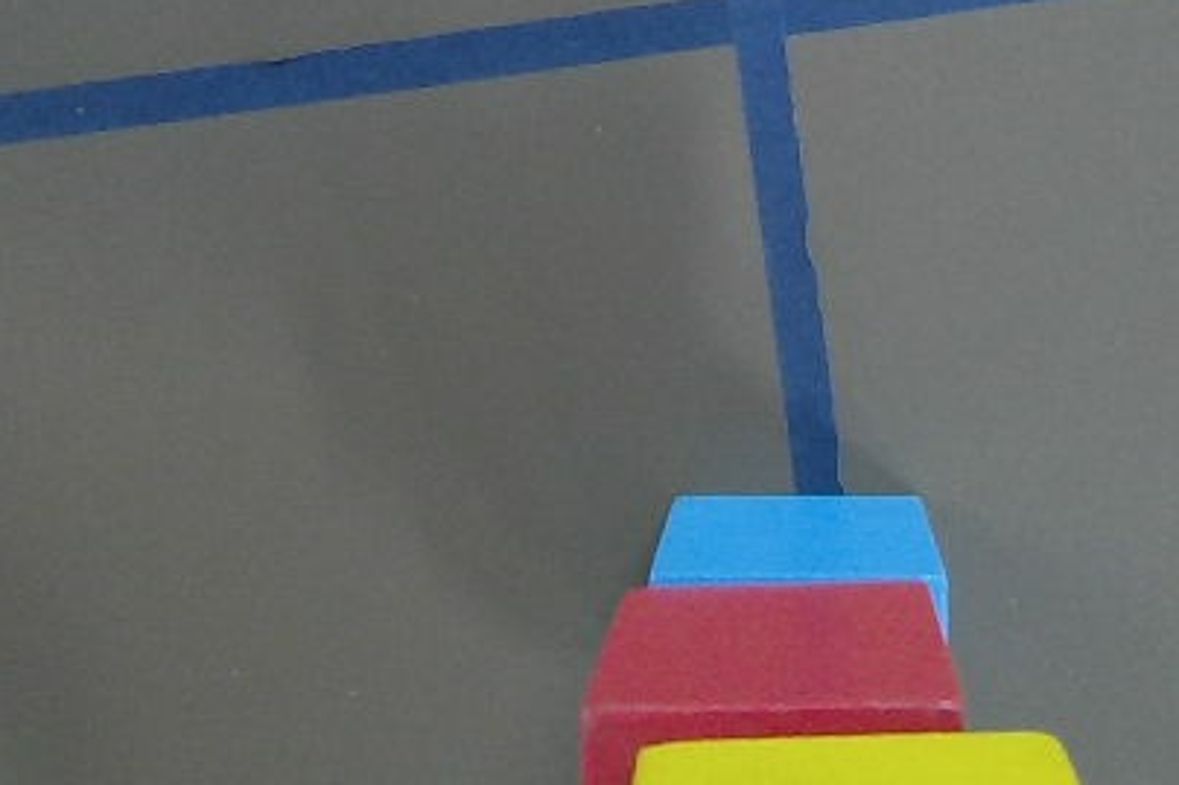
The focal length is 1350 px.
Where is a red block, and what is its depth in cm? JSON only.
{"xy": [710, 660], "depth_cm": 19.3}
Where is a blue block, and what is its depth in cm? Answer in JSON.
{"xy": [722, 538], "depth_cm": 24.7}
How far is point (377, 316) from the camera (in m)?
0.274
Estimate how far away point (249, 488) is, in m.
0.277
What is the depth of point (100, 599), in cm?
27.8
